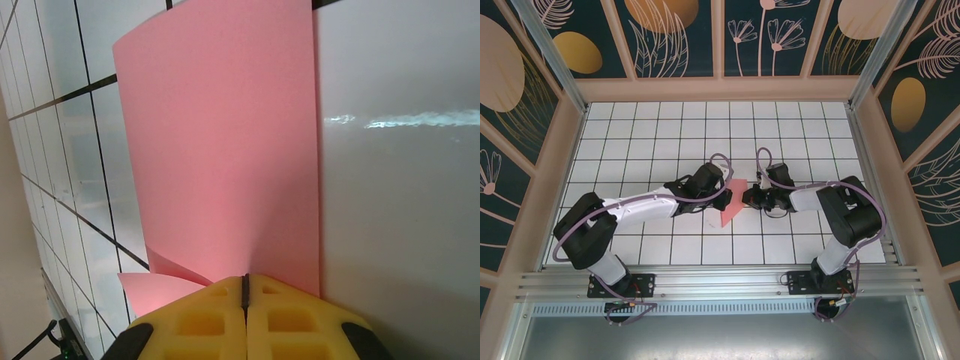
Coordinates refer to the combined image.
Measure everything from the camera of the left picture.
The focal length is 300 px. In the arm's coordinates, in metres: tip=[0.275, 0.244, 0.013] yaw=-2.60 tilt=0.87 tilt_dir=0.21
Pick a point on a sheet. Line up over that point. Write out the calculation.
Sheet: pixel (226, 150)
Going straight down, the gripper lands at: (255, 288)
Gap right in the picture ≈ -0.008 m
Gap up in the picture ≈ 0.045 m
Picture right, in the arm's axes = (cos(yaw), sin(yaw)) = (cos(-2.60), sin(-2.60)) = (-0.857, -0.516)
Picture up, in the arm's axes = (-sin(yaw), cos(yaw)) = (0.516, -0.857)
Move = gap right × picture right + gap up × picture up = -0.008 × (-0.857, -0.516) + 0.045 × (0.516, -0.857) = (0.030, -0.034) m
Target = tip + move = (0.275, 0.244) + (0.030, -0.034) = (0.305, 0.210) m
Length of the move = √(0.030² + (-0.034)²) = 0.045 m
Already lined up (within 0.02 m)? 0.045 ≥ 0.02, so no
